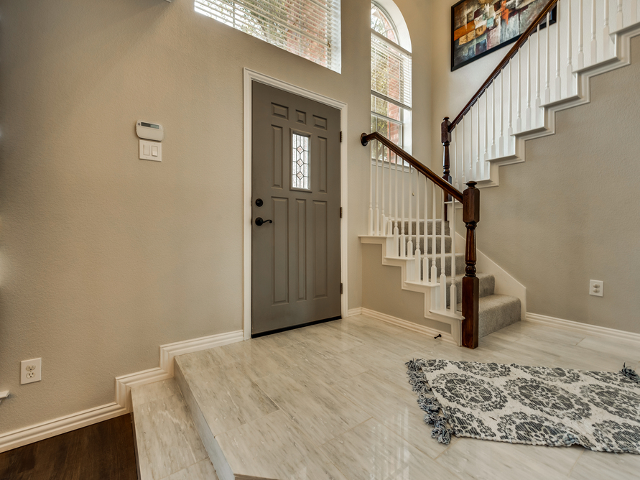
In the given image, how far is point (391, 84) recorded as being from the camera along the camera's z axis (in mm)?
3630

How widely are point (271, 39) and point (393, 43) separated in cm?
183

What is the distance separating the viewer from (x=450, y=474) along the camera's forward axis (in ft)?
3.26

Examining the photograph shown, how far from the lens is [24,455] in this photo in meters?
1.36

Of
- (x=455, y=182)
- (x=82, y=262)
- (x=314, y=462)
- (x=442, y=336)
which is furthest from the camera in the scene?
(x=455, y=182)

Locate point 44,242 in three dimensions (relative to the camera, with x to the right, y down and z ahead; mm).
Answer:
(-1408, 12, 1502)

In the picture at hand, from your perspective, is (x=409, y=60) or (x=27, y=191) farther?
(x=409, y=60)

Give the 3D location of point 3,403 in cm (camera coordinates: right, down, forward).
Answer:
(-151, 78, 140)

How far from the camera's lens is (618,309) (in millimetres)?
2260

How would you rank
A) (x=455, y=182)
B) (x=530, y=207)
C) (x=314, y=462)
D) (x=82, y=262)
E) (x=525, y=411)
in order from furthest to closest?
(x=455, y=182) → (x=530, y=207) → (x=82, y=262) → (x=525, y=411) → (x=314, y=462)

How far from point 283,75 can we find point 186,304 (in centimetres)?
191

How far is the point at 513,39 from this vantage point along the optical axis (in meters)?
3.16

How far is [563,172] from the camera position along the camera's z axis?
2513 mm

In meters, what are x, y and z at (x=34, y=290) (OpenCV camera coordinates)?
(-1.44, 0.25, 1.48)

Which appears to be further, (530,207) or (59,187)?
(530,207)

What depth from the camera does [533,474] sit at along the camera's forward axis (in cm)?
99

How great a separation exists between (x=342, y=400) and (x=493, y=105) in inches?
120

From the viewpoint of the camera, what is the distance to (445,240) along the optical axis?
328 cm

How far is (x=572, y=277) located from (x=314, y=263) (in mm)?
2167

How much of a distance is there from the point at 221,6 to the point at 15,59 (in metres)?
1.35

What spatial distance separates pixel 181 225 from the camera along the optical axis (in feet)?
6.31

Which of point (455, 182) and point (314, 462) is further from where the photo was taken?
point (455, 182)

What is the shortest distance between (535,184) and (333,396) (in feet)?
8.46
